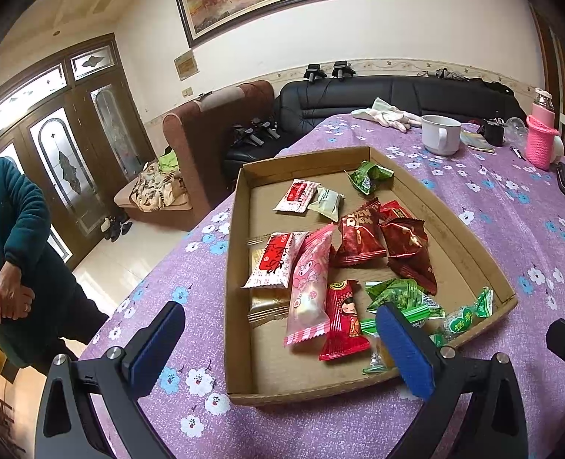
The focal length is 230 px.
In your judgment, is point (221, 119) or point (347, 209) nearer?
point (347, 209)

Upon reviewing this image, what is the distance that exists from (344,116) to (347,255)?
57.7cm

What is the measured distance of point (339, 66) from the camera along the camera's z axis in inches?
50.25

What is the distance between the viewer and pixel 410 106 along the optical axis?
1113mm

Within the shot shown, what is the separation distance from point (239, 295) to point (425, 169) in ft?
1.06

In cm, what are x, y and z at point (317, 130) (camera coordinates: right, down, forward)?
(9.0, -25.2, 53.9)

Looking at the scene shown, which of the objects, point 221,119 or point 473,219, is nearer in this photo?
point 473,219

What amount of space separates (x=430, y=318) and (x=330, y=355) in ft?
0.22

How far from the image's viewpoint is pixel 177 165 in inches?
71.95

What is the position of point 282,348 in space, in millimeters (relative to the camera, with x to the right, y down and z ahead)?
(0, 88, 151)

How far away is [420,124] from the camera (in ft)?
1.54

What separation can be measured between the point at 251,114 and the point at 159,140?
1.96m

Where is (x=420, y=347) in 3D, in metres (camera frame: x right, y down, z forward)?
(0.052, 0.044, 0.065)

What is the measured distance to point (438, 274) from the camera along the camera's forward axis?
16.7 cm

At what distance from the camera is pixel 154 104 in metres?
2.32

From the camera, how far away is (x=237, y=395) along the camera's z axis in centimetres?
9.8

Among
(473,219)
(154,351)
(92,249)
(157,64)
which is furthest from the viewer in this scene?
(92,249)

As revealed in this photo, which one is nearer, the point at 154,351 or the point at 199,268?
the point at 154,351

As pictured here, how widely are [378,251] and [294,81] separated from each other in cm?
173.9

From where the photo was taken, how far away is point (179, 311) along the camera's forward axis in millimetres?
96

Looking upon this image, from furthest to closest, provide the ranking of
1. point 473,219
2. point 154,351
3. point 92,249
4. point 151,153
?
point 151,153 → point 92,249 → point 473,219 → point 154,351

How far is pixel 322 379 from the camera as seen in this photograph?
0.416ft

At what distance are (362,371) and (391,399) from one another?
0.03 metres
